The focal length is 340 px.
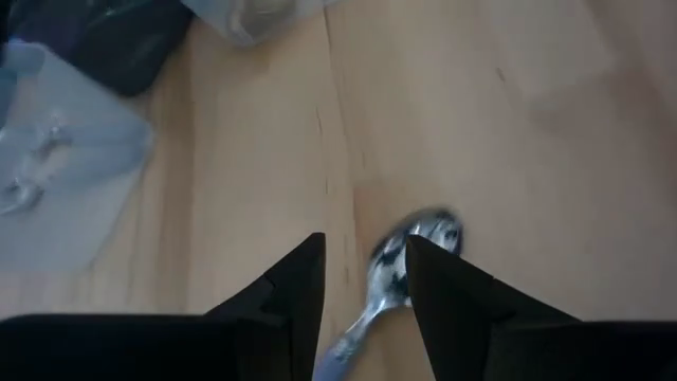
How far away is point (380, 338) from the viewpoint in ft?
0.489

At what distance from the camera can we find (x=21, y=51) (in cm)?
19.5

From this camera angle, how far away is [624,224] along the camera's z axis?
129mm

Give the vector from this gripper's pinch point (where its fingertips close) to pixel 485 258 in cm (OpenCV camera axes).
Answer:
(5.1, 0.9, 3.4)

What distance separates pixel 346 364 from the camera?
0.147m

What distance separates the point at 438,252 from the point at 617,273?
8.5 cm

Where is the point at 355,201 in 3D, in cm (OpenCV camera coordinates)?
(0.8, 0.4, 17.6)

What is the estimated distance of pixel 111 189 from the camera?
0.257 meters

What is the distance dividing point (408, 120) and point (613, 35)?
97 millimetres

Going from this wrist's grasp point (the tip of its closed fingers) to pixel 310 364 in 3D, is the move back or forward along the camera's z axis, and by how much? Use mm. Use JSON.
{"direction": "back", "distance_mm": 29}

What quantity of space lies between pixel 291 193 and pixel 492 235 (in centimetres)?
10.5

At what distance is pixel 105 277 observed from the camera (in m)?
0.228

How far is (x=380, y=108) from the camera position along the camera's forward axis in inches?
7.42

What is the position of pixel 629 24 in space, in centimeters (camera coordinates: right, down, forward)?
(13.0, -7.6, 15.3)

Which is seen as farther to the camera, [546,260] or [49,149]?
[49,149]

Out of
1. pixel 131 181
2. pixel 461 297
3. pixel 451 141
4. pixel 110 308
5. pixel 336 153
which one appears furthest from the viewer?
pixel 131 181

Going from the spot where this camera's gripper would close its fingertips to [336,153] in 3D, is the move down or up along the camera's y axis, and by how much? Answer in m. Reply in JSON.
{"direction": "up", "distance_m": 0.041}

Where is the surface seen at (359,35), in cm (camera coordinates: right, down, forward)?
(1.1, -9.8, 21.2)

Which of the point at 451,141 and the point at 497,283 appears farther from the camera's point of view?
the point at 451,141

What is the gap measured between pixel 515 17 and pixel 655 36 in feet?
0.192

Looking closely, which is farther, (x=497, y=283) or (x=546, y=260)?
(x=546, y=260)

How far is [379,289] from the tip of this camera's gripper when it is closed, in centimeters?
5.0

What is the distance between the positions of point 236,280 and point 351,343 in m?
0.075

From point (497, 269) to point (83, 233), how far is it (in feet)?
0.918

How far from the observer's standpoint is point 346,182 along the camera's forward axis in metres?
0.182

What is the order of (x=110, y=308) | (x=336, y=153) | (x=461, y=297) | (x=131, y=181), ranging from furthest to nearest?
(x=131, y=181) → (x=110, y=308) → (x=336, y=153) → (x=461, y=297)

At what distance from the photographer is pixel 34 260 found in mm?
264
